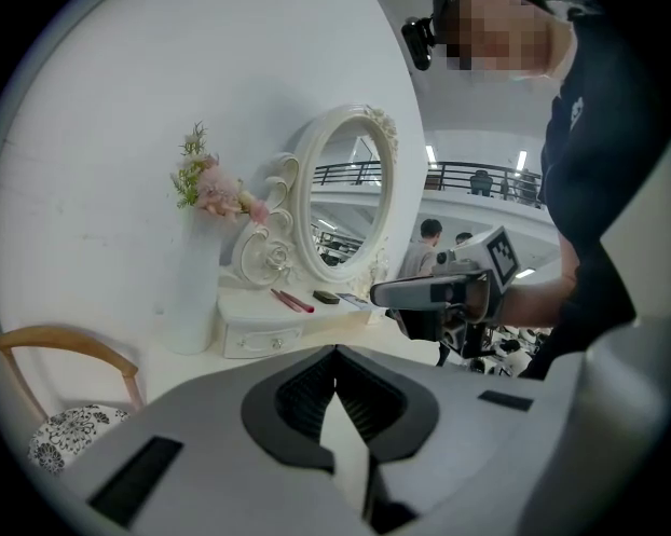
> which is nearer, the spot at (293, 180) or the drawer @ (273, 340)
drawer @ (273, 340)
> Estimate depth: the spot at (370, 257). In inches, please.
29.2
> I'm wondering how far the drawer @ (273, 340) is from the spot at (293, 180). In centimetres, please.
35.1
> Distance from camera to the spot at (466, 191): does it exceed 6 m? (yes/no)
no
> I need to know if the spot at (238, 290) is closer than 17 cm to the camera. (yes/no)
no
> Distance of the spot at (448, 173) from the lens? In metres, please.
3.118
